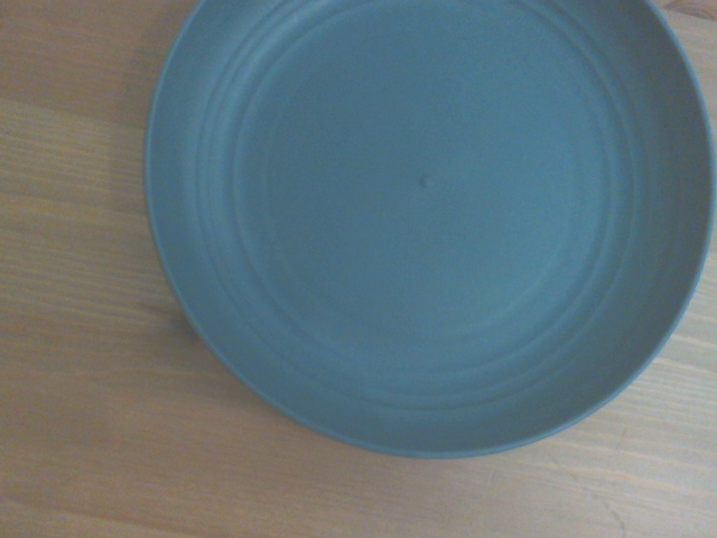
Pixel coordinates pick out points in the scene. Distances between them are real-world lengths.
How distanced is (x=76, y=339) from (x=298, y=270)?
8.3 cm

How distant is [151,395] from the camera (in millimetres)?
244

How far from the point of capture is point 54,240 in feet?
0.80

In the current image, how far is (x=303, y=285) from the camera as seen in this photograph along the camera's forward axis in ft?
0.79

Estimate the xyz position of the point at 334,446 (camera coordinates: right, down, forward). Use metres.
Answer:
(-0.008, 0.062, 0.247)

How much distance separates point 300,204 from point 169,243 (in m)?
0.05

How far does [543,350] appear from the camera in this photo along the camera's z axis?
0.24 m

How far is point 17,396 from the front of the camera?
0.24m

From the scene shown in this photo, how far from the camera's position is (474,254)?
24.5cm

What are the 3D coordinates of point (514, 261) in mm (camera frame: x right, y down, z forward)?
(58, -6, 246)

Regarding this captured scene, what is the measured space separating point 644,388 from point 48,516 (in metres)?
0.22

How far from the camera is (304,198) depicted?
0.798 feet

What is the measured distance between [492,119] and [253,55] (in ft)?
0.29

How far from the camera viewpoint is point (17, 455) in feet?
0.79

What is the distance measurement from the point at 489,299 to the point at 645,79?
0.10 meters

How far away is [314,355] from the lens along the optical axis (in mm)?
237

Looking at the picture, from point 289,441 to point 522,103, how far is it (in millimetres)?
149

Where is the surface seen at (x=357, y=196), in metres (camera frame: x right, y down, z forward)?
(0.001, -0.029, 0.244)
